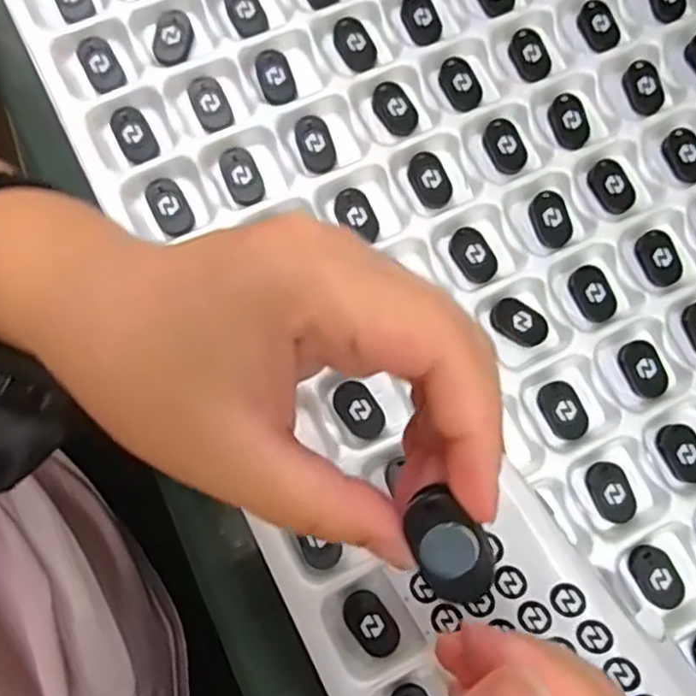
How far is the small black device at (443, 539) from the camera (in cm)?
16.0
